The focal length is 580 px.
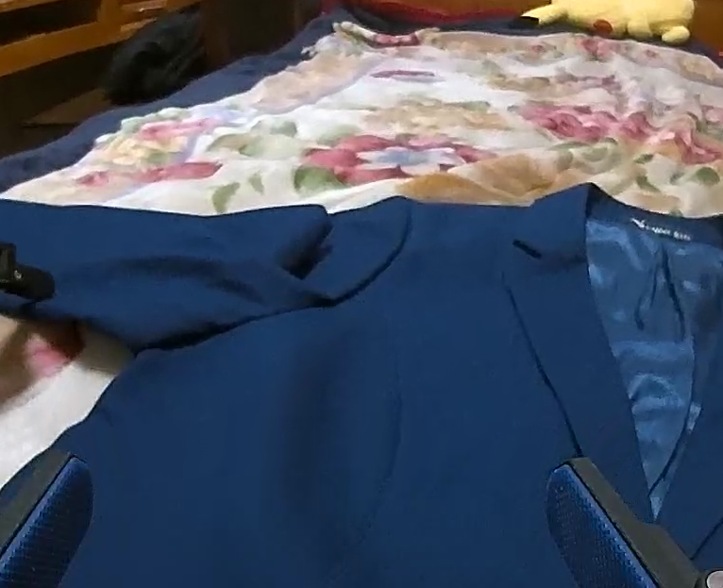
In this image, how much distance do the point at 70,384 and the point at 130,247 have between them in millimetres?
104

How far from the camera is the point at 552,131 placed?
713 mm

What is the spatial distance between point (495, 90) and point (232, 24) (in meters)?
0.653

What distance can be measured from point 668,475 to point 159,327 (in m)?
0.249

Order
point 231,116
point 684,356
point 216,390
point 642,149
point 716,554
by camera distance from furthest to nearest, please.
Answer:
point 231,116, point 642,149, point 684,356, point 216,390, point 716,554

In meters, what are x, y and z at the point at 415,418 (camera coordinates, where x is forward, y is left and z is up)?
(0.257, -0.025, -0.056)

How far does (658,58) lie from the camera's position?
1.185 metres

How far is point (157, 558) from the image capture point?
0.181m

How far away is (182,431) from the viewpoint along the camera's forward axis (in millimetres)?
230

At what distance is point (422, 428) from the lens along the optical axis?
9.87 inches

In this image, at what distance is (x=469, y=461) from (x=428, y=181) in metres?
0.290

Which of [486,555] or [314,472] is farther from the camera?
[314,472]

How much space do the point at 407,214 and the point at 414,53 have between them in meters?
0.974

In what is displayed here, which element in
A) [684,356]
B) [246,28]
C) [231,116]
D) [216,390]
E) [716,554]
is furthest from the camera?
[246,28]

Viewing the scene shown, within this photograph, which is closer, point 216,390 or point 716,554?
point 716,554

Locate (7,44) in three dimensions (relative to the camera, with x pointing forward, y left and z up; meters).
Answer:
(1.068, 0.804, 0.580)

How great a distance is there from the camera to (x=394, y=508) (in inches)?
8.31

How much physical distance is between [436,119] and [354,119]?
0.108 meters

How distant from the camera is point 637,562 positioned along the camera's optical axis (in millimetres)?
76

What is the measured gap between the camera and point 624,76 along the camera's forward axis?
1.067m

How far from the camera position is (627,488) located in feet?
0.698

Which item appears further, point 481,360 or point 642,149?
point 642,149

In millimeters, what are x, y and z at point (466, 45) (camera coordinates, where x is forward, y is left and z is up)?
(1293, -260, 593)
